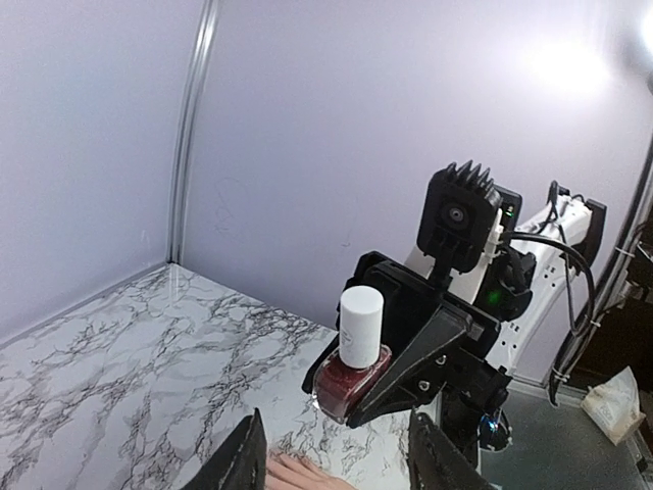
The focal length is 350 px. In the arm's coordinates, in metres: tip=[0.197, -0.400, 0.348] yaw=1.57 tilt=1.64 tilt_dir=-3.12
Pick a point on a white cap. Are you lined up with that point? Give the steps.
White cap: pixel (361, 301)
Going straight down, the gripper lands: below the picture
Error right in the picture ≈ 0.004 m
Error up in the picture ≈ 0.042 m
Picture right, in the arm's axes = (cos(yaw), sin(yaw)) = (cos(1.57), sin(1.57)) = (0.001, 1.000)
Picture up, in the arm's axes = (-sin(yaw), cos(yaw)) = (-1.000, 0.001)
Move = error right × picture right + error up × picture up = 0.004 × (0.001, 1.000) + 0.042 × (-1.000, 0.001) = (-0.042, 0.004) m
Goal = tip + move = (0.197, -0.400) + (-0.042, 0.004) = (0.155, -0.396) m
Distance to move = √((-0.042)² + 0.004²) = 0.042 m
Lined up (within 0.02 m)? 0.042 ≥ 0.02, so no
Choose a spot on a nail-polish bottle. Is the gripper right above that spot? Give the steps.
Nail-polish bottle: pixel (354, 366)
Going straight down, the gripper lands: below the picture
Error right in the picture ≈ 0.010 m
Error up in the picture ≈ 0.043 m
Picture right, in the arm's axes = (cos(yaw), sin(yaw)) = (cos(1.57), sin(1.57)) = (0.001, 1.000)
Picture up, in the arm's axes = (-sin(yaw), cos(yaw)) = (-1.000, 0.001)
Move = error right × picture right + error up × picture up = 0.010 × (0.001, 1.000) + 0.043 × (-1.000, 0.001) = (-0.043, 0.010) m
Goal = tip + move = (0.197, -0.400) + (-0.043, 0.010) = (0.154, -0.390) m
Distance to move = √((-0.043)² + 0.010²) = 0.044 m
Lined up (within 0.02 m)? 0.044 ≥ 0.02, so no
